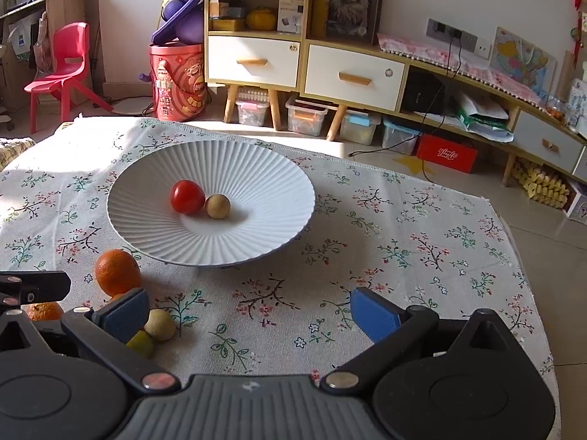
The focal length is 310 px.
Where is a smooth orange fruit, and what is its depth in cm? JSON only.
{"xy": [116, 268], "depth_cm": 23.3}
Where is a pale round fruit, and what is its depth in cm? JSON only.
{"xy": [160, 325], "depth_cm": 21.5}
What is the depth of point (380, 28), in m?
1.071
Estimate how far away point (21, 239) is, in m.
0.288
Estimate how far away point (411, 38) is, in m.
1.054
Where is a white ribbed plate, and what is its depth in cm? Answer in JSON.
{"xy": [269, 193], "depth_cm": 34.0}
